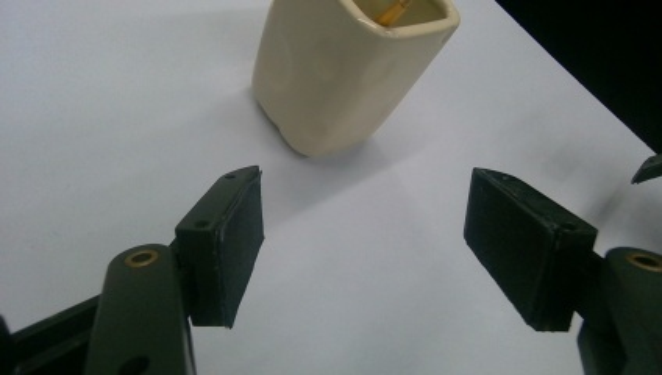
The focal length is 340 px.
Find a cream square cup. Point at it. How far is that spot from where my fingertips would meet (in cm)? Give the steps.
Where the fingertips would meet: at (361, 193), depth ≈ 11.2 cm
Cream square cup: at (341, 66), depth ≈ 16.6 cm
Forward = object depth - fingertip depth = 16.6 - 11.2 = 5.4 cm
Right of the fingertips ≈ -0.5 cm
Down from the fingertips ≈ -6.1 cm
Distance = √(forward² + right² + down²) = √(5.4² + (-0.5)² + (-6.1)²) = 8.2 cm
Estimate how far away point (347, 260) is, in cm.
21.1
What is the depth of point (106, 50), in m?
0.221
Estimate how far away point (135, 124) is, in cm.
20.3
